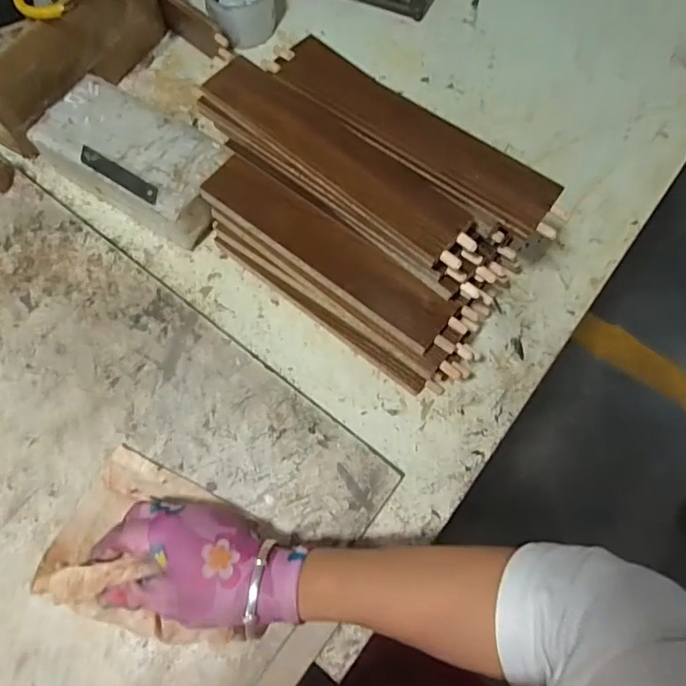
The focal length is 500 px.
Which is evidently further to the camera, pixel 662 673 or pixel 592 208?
pixel 592 208

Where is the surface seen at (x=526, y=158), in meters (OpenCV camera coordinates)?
(0.204, -0.208, 0.571)

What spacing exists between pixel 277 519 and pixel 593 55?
0.649m

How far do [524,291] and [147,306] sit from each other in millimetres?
376

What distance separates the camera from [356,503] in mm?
428

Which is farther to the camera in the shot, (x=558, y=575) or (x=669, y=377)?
(x=669, y=377)

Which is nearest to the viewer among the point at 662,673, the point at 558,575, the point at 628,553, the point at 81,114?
the point at 662,673

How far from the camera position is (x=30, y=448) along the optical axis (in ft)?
1.429

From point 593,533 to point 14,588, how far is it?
3.979ft

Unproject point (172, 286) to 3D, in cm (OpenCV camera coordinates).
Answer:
(-17.7, -5.8, 50.9)

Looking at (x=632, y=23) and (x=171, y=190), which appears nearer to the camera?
(x=171, y=190)

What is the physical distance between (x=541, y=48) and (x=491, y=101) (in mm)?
110

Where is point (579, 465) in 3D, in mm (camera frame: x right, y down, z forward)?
(584, 303, 1300)

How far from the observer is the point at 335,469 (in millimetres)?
438

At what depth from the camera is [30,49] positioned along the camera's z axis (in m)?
0.469

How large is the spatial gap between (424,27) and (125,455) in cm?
61.7

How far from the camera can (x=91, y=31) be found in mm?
517

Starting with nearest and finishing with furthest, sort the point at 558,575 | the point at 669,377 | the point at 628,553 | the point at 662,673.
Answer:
the point at 662,673
the point at 558,575
the point at 628,553
the point at 669,377

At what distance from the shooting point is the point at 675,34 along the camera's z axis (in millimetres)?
634

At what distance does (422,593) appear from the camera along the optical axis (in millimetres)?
320

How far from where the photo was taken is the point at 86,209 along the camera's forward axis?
53.8cm

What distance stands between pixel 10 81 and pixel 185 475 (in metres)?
0.420

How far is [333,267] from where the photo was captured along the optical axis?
432mm
